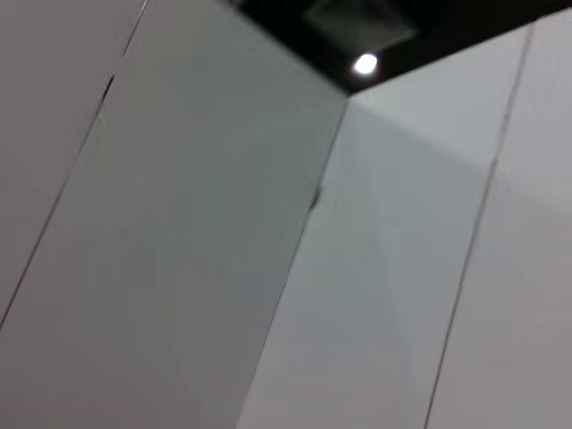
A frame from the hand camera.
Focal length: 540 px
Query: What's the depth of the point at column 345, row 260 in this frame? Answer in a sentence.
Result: The distance between the lens and the point at column 345, row 260 is 850 millimeters.
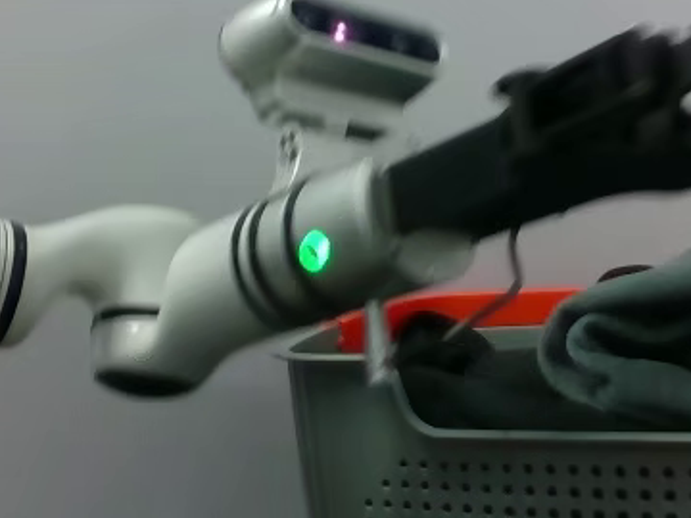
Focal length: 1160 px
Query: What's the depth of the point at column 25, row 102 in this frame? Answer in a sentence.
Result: The distance between the lens and the point at column 25, row 102 is 756 millimeters.
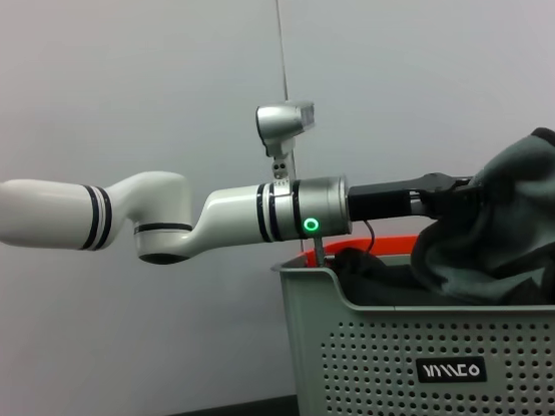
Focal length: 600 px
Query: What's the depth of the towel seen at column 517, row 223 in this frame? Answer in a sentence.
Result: The distance between the lens and the towel seen at column 517, row 223 is 514 millimeters.
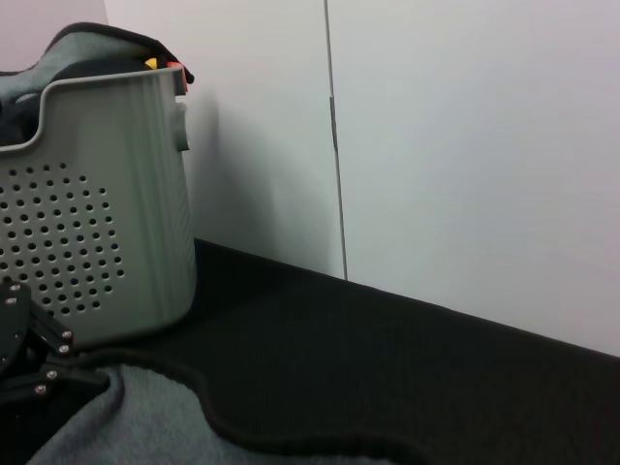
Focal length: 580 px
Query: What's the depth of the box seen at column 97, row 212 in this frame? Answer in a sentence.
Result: The distance between the lens and the box seen at column 97, row 212 is 413 millimeters.
